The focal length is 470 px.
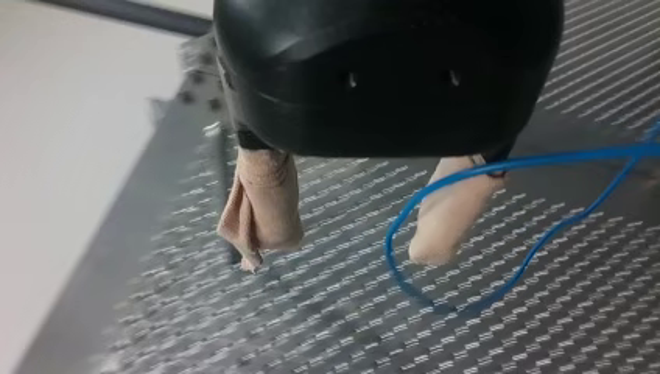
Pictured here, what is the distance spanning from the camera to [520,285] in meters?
0.416

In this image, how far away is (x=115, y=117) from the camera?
473 millimetres

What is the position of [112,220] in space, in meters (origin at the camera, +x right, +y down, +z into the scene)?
(-0.188, 0.016, 0.401)

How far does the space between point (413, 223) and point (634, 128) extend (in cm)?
30.8

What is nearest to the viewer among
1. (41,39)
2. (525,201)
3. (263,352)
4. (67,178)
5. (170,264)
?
(263,352)

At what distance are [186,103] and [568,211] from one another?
39.7 centimetres

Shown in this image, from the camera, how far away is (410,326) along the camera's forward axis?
0.383 metres

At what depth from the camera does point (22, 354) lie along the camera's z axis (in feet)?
1.099

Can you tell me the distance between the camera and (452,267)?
0.418 metres

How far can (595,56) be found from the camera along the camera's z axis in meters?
0.603

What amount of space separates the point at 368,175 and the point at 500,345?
19.0cm

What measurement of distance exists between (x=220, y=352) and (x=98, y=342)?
8.8 centimetres

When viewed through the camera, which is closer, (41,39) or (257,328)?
(257,328)

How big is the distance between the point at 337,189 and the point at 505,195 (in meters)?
0.167

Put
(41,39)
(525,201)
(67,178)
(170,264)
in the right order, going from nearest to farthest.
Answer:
(170,264)
(67,178)
(525,201)
(41,39)

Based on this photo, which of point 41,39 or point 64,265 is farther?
point 41,39

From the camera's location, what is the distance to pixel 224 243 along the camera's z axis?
40.1cm

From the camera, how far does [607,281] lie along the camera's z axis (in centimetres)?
43.0

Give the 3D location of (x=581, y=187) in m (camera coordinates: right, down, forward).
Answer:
(0.251, -0.014, 0.485)

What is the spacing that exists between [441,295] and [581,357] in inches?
4.80

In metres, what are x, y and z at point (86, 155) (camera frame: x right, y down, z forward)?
(-0.229, -0.043, 0.437)

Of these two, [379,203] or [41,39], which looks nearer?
[379,203]

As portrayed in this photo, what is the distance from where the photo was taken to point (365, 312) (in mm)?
385
